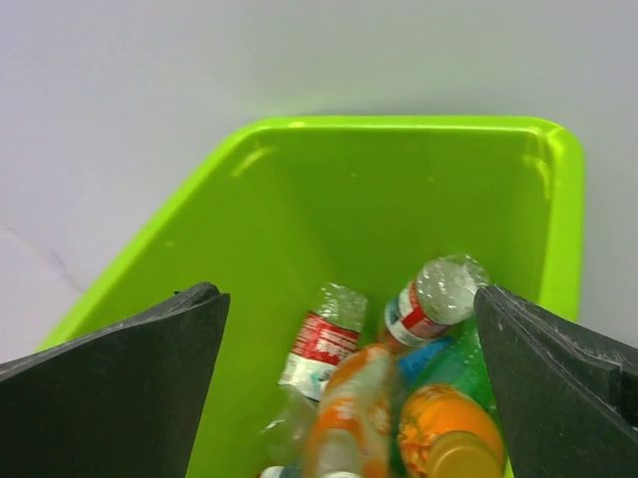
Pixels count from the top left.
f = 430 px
(1) Of the two sideways gaps around the orange bottle at (450, 438), is the gap to the left border the larger one?
A. no B. yes
Solution: B.
(2) Swinging the camera right or left would put the orange bottle at (450, 438) closer to the centre of view. Which is it?
A. right B. left
Solution: A.
